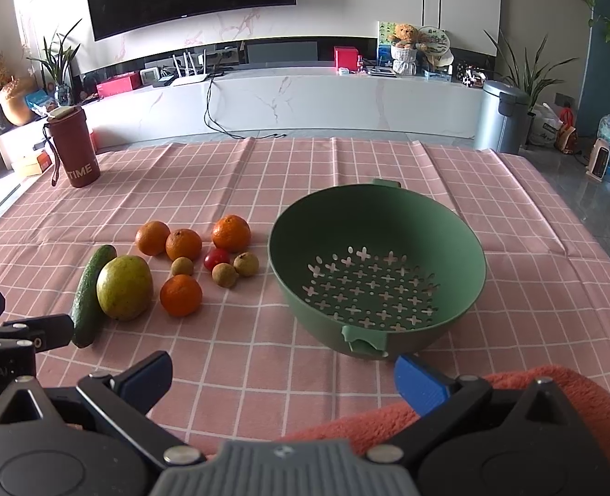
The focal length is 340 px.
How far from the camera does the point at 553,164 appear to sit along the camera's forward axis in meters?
1.589

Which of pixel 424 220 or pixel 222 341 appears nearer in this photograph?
pixel 222 341

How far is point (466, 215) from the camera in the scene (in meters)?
0.461

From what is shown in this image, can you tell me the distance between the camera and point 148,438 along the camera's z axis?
0.189ft

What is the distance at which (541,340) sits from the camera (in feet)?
0.965

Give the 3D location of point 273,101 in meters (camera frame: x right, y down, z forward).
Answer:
(-0.153, -0.760, 1.679)

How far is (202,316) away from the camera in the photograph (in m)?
0.332

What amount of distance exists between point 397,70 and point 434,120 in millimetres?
334

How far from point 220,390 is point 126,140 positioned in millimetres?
1965

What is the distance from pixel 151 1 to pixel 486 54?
6.274 feet

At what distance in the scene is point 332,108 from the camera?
1697 mm

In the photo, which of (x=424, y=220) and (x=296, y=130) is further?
(x=296, y=130)

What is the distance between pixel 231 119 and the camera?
1.743 m

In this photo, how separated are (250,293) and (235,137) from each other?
1538 mm

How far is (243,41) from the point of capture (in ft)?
5.593

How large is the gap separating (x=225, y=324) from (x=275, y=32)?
1836 millimetres

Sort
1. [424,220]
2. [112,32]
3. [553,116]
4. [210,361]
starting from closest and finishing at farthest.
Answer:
1. [210,361]
2. [424,220]
3. [112,32]
4. [553,116]

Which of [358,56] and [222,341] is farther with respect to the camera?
[358,56]

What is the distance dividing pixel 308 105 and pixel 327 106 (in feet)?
0.319

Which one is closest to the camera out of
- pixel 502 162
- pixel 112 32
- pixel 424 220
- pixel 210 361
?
pixel 210 361

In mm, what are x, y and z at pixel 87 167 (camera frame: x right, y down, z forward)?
(-420, -166, 567)

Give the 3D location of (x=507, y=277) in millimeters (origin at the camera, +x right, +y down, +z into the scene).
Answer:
(245, 31, 364)

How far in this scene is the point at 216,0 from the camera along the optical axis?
142.8cm
